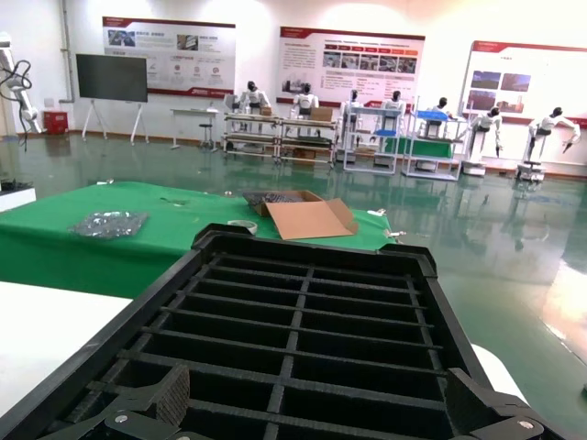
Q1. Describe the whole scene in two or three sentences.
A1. A large black container with a grid of dividers fills the foreground, with dark gripper parts at the bottom edge. Behind it is a surface covered in green cloth, holding an open cardboard box and a clear plastic bag. Farther back, white robots and racks stand along a wall with large posters in a room with a shiny green floor.

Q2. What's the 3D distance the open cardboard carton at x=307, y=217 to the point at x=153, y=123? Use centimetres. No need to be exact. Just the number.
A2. 644

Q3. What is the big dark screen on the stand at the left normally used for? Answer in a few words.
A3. Showing images or presentations

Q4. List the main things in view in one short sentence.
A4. There is a black divided container, a green cloth, a cardboard box, a plastic bag, a screen on a stand, white robots, racks and wall posters.

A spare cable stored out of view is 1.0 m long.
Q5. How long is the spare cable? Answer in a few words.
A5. 1.0 m

